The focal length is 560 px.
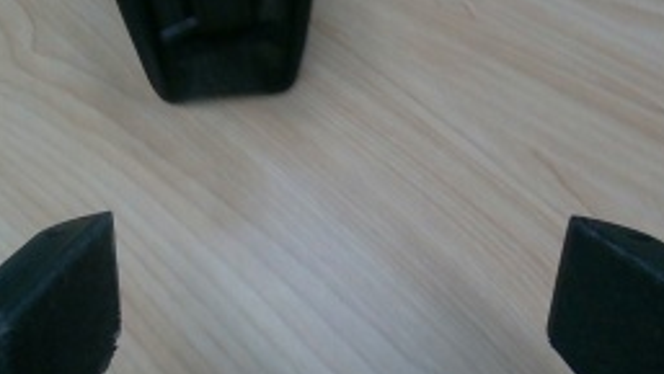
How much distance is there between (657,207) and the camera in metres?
0.207

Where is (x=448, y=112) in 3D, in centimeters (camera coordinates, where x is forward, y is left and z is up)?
(23.3, -4.6, 3.0)

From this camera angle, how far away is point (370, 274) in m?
0.180

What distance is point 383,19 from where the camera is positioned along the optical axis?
27.3cm

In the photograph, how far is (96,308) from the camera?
0.081 m

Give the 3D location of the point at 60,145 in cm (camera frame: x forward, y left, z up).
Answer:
(20.8, 10.4, 1.6)

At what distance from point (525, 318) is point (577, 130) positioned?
91 mm

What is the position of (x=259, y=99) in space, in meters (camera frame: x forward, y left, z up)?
(0.232, 0.030, 0.036)

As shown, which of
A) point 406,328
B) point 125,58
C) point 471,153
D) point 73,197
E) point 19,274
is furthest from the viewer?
point 125,58

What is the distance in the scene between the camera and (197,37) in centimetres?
20.2

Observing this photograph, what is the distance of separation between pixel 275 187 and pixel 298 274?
3.8cm

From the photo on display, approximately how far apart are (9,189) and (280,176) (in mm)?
98

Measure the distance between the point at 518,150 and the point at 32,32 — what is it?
22.0cm

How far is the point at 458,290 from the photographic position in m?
0.179

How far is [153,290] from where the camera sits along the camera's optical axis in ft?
0.561

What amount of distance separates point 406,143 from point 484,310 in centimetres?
7.3

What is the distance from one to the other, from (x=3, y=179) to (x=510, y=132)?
0.193m

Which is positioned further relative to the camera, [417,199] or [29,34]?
[29,34]

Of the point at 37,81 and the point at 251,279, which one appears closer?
the point at 251,279

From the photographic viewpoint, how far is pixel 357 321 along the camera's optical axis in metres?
0.170

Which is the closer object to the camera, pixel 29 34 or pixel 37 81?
pixel 37 81

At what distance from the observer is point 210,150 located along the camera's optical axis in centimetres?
21.1

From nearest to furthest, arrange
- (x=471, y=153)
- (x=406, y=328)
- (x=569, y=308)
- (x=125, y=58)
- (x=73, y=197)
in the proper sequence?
1. (x=569, y=308)
2. (x=406, y=328)
3. (x=73, y=197)
4. (x=471, y=153)
5. (x=125, y=58)
